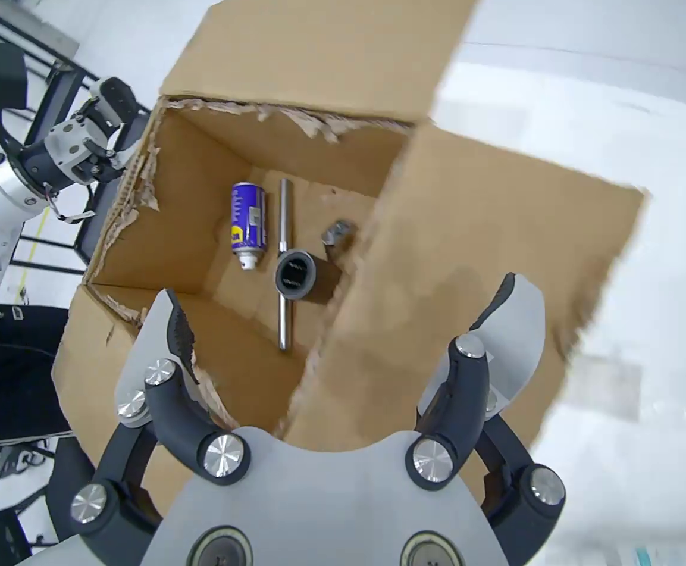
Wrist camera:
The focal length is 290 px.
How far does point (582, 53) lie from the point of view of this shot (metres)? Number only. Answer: 0.787
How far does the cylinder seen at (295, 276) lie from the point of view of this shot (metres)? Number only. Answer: 0.308
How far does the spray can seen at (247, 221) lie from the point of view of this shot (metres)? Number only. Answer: 0.363
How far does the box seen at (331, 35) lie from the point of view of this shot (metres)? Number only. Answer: 0.189
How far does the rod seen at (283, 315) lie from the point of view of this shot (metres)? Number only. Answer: 0.362
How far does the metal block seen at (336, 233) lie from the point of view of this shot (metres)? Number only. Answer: 0.330
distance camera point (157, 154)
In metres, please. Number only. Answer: 0.306
